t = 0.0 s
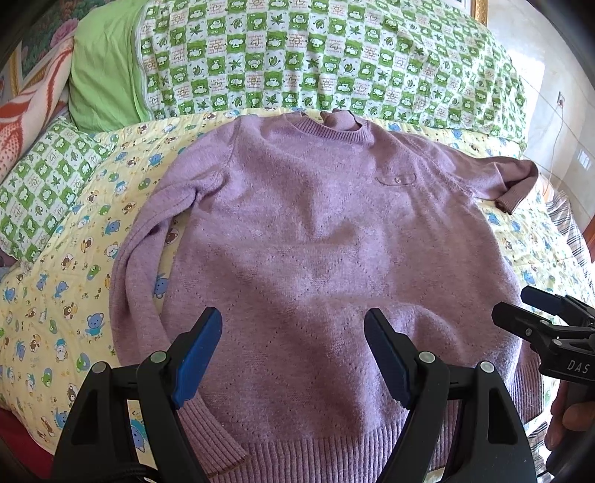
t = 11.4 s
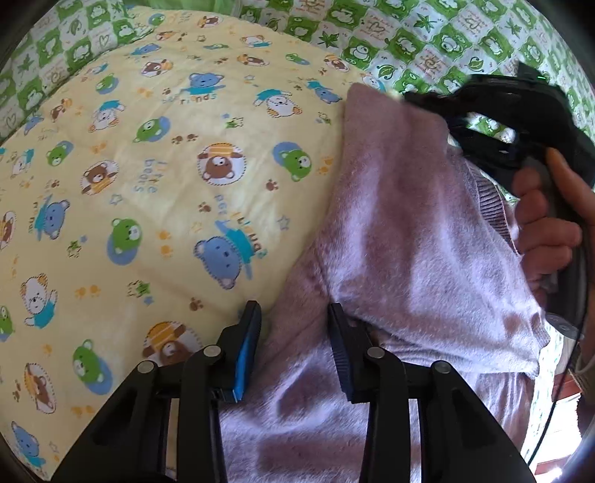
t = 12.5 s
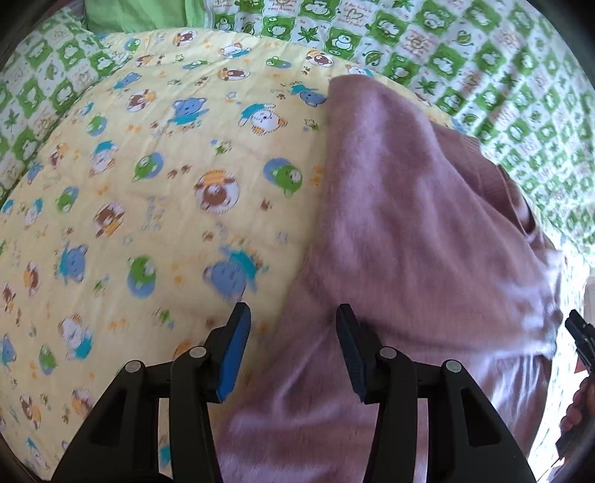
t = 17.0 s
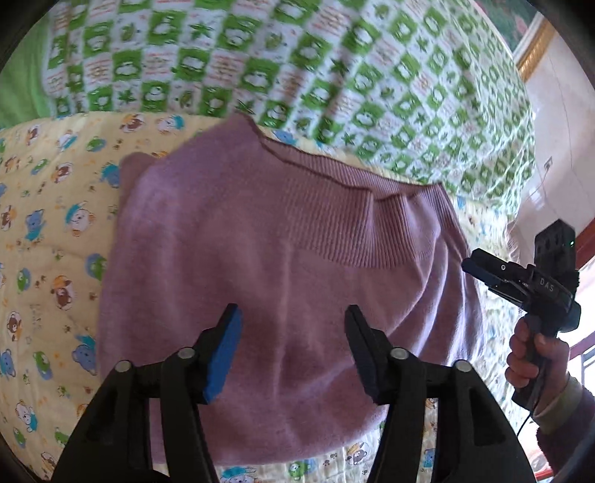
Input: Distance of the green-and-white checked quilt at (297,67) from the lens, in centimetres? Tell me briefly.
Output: 21.2 centimetres.
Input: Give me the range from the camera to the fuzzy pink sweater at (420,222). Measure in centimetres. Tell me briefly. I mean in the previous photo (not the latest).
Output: 13.9 centimetres, roughly.
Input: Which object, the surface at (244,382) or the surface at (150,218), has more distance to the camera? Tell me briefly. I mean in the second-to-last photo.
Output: Farther: the surface at (150,218)
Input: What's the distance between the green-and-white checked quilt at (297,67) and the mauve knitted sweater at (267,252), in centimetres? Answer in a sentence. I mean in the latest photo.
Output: They're about 22.3 centimetres apart.
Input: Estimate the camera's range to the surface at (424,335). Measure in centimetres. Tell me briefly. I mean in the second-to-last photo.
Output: Roughly 13.2 centimetres.
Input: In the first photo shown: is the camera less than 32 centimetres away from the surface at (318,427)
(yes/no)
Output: yes
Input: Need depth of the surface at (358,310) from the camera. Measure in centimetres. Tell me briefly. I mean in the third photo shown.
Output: About 13.3 centimetres from the camera.
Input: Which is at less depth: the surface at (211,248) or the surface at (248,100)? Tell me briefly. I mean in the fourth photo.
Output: Should be the surface at (211,248).
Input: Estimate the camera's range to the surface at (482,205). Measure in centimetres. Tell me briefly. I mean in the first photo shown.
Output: 34.7 centimetres or so.
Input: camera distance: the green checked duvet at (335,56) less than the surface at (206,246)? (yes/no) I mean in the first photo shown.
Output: no
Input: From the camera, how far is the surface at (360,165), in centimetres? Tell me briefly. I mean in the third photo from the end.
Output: Maybe 14.8 centimetres.
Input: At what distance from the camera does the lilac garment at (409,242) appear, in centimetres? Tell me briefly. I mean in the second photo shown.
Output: Estimated at 13.7 centimetres.
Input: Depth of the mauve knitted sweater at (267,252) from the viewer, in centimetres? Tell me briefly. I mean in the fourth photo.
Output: Roughly 19.4 centimetres.
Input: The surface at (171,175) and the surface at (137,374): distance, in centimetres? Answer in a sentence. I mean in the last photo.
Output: The distance is about 17.5 centimetres.
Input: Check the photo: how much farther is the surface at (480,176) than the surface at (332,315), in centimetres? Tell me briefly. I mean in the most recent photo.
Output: by 20.7 centimetres
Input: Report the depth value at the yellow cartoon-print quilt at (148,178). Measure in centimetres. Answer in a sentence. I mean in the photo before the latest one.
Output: It's 14.9 centimetres away.
